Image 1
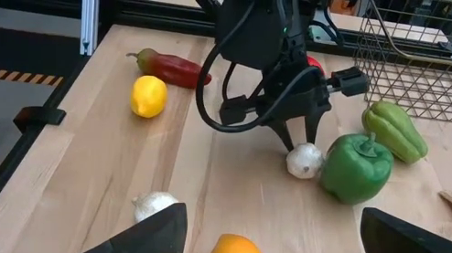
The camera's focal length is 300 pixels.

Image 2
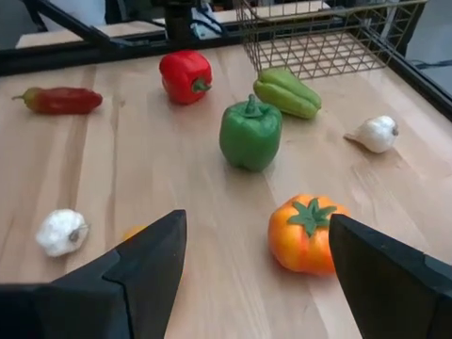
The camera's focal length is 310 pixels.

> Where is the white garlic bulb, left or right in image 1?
Left.
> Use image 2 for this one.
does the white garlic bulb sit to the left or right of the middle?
Right.
